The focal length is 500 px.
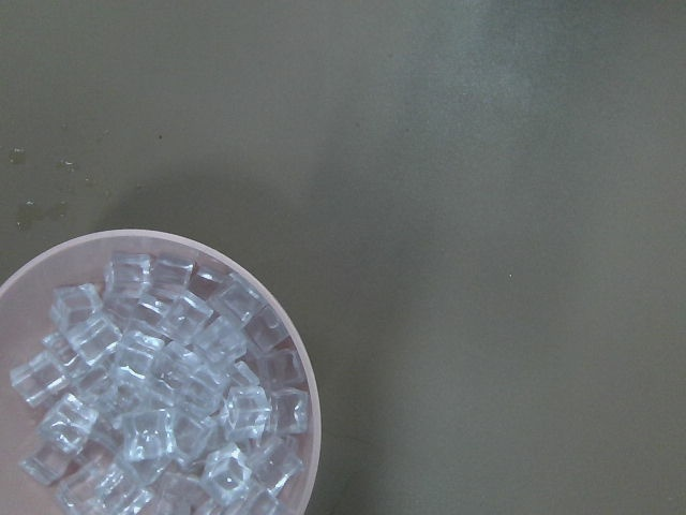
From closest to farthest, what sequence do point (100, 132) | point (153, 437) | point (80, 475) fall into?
point (153, 437), point (80, 475), point (100, 132)

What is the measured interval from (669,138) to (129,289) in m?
0.360

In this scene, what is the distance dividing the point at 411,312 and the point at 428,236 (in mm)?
53

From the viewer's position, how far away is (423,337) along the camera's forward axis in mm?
338

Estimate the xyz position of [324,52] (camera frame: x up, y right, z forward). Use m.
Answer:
(0.145, -0.014, 0.352)

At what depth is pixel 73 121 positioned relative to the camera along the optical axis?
1.203 feet

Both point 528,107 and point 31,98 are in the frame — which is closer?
point 528,107

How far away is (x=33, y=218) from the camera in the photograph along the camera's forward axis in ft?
1.203

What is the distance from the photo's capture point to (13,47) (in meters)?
0.374

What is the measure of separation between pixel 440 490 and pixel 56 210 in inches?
13.29

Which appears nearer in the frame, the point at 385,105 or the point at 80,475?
the point at 80,475

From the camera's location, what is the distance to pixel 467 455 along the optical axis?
1.089 feet

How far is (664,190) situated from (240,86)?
0.978 feet

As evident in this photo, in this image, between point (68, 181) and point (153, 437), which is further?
point (68, 181)

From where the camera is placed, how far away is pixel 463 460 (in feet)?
1.089

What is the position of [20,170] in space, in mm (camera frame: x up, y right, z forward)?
(64, -241, 369)

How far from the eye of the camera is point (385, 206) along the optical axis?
0.343 meters

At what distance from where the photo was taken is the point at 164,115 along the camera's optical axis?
360 millimetres

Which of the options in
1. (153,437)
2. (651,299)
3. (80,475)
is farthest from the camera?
(651,299)

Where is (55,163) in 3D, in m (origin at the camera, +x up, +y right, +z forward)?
(0.068, -0.214, 0.367)

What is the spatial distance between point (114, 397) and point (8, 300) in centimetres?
8.0

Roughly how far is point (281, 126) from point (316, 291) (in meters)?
0.120

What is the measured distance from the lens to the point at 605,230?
33.0cm
